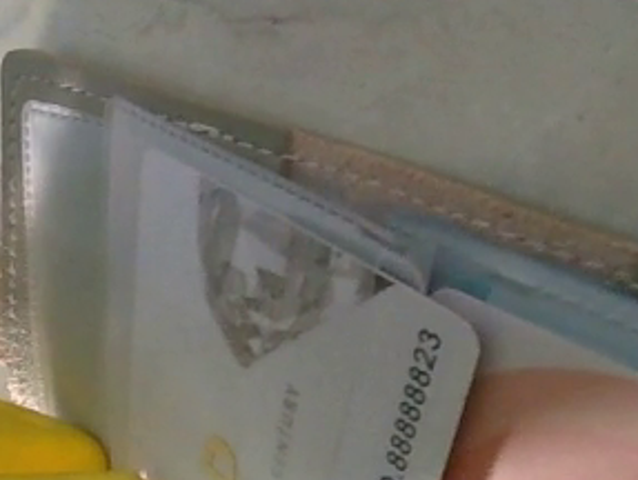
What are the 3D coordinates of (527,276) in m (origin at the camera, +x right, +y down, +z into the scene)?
(0.020, 0.004, 0.087)

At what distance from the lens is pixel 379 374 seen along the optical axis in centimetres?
9.6

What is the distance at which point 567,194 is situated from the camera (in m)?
0.09

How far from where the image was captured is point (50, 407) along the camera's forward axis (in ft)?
0.52

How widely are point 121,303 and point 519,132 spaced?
0.07 metres

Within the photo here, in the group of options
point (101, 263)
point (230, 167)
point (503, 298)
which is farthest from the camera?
point (101, 263)

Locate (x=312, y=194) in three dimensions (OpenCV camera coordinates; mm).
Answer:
(-1, -5, 101)

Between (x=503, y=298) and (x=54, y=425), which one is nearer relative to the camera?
(x=503, y=298)

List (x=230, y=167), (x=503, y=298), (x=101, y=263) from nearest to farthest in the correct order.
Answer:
1. (x=503, y=298)
2. (x=230, y=167)
3. (x=101, y=263)

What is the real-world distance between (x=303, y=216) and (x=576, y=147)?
3.0 centimetres

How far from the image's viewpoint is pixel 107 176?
12.9 cm

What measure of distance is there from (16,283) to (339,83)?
0.08 metres

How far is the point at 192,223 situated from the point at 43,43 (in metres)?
0.05

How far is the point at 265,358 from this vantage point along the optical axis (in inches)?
4.26

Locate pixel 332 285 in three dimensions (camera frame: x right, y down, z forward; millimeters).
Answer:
(1, 5, 99)

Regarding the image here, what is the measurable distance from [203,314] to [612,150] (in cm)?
5.5

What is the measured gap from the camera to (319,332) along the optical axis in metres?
0.10

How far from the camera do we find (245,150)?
0.11 m

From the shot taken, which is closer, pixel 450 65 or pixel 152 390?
pixel 450 65

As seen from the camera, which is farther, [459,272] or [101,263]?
[101,263]

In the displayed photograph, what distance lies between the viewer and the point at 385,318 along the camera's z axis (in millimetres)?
95

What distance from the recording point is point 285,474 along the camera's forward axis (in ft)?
0.36

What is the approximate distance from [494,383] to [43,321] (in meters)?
0.09
